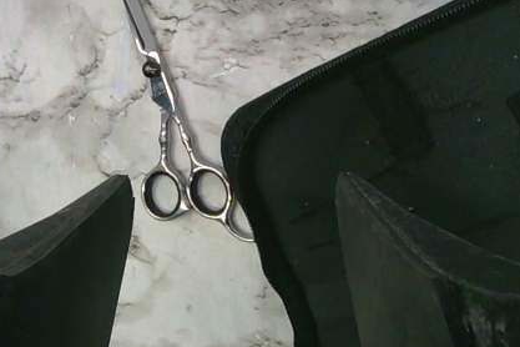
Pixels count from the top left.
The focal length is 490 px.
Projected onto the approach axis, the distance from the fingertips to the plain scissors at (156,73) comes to 10 cm.
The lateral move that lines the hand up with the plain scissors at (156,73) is 4 cm to the left.
